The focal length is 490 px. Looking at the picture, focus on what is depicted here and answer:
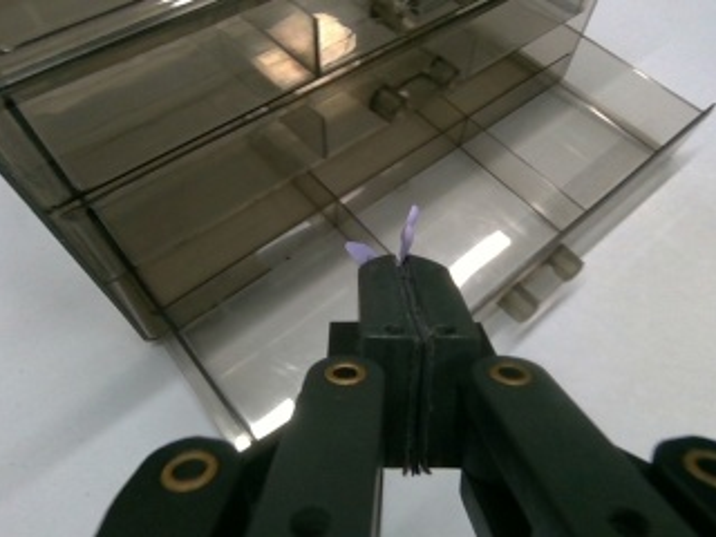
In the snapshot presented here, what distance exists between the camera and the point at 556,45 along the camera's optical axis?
224 millimetres

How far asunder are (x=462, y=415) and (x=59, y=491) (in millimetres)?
136

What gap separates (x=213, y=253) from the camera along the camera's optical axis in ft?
0.526

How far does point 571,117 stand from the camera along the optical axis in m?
0.240

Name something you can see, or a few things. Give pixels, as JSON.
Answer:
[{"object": "small purple scrap", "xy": [408, 231]}]

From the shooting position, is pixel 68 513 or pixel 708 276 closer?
pixel 68 513

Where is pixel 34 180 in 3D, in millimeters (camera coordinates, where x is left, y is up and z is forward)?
(70, 19, 104)

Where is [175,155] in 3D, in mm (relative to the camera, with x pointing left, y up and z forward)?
(47, 29, 125)

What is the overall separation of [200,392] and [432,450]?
0.108 meters

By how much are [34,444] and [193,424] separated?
5.1cm

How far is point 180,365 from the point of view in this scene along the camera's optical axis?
168 mm

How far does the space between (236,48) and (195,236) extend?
5.8 centimetres

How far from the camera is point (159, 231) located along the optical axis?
0.138 meters

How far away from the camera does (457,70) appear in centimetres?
17.1

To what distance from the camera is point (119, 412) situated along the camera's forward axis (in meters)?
0.159

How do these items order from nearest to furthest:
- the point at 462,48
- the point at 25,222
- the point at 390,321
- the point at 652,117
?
1. the point at 390,321
2. the point at 462,48
3. the point at 25,222
4. the point at 652,117

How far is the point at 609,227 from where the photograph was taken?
0.677 feet

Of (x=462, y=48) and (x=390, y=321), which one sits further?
(x=462, y=48)
